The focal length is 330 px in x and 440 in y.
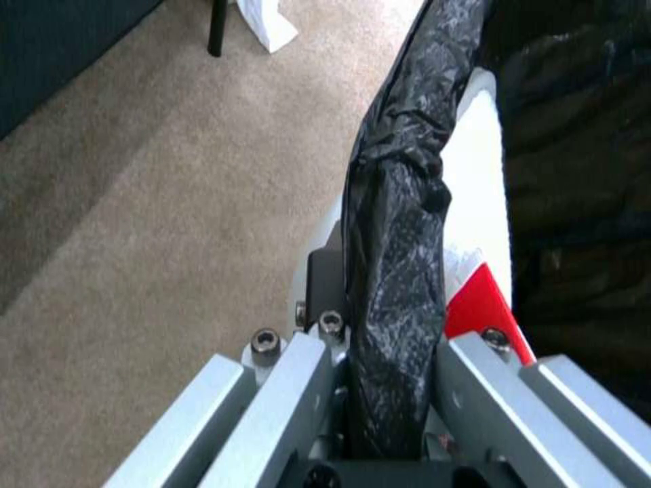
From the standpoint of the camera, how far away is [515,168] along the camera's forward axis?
8.03 inches

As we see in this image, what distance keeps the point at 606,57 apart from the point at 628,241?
77 mm

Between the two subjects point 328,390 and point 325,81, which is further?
point 325,81

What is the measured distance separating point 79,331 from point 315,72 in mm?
556

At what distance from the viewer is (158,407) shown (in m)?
0.394

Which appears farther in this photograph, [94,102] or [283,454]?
[94,102]

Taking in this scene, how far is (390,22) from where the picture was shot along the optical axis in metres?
0.924

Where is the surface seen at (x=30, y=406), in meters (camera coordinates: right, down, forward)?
(-0.309, 0.130, 0.348)

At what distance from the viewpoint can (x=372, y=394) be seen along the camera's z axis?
0.264 feet

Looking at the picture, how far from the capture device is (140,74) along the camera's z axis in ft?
1.770

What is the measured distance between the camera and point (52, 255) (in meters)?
0.402

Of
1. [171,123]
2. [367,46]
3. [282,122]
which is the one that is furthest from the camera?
[367,46]

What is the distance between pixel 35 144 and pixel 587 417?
1.920 feet

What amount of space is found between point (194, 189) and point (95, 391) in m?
0.240

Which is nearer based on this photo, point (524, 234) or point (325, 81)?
point (524, 234)

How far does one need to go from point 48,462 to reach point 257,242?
30.7 centimetres

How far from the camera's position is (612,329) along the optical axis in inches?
7.59

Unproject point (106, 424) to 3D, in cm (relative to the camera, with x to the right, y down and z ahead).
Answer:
(-24.2, 15.3, 36.8)

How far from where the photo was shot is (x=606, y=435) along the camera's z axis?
0.061m

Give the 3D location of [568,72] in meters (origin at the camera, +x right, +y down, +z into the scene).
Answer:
(0.124, -0.065, 0.167)

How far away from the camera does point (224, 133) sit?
0.568 metres

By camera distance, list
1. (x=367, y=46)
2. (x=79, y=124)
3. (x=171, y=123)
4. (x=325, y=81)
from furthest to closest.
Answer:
(x=367, y=46) > (x=325, y=81) > (x=171, y=123) > (x=79, y=124)

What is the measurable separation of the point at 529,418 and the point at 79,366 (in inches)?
17.87
